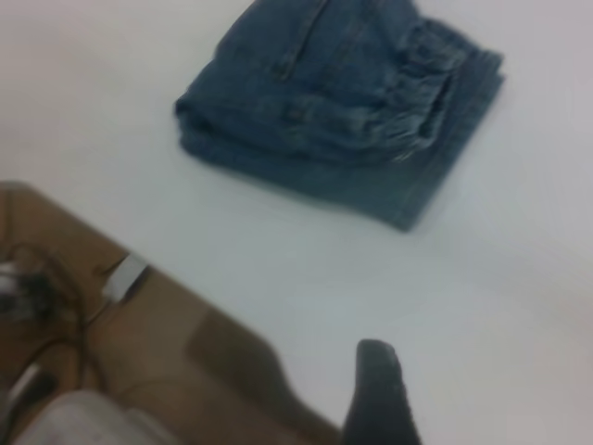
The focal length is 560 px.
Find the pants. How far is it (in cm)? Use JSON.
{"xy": [344, 111], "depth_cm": 50.0}
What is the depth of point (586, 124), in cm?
51.8
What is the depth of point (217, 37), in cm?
62.4
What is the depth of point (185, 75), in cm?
60.8
